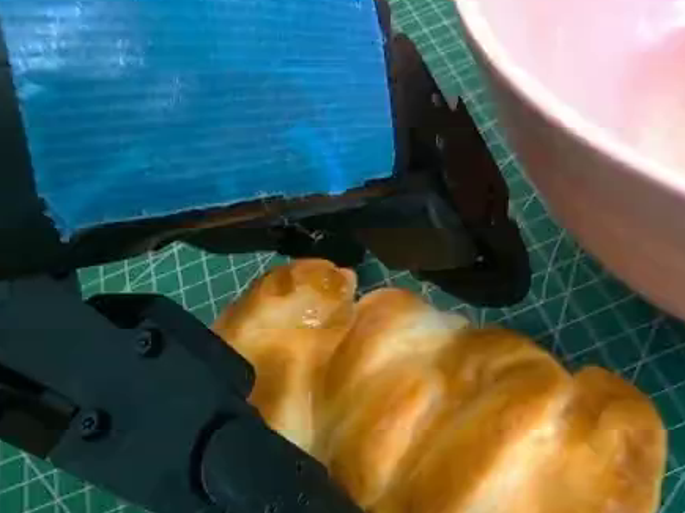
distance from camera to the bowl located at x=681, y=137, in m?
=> 0.192
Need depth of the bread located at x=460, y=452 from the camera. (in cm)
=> 12.3
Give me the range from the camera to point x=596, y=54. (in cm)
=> 19.3
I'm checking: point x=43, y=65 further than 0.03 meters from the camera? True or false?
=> true
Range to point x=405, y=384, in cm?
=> 13.6
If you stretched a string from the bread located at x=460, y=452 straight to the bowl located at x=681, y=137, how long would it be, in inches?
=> 5.3
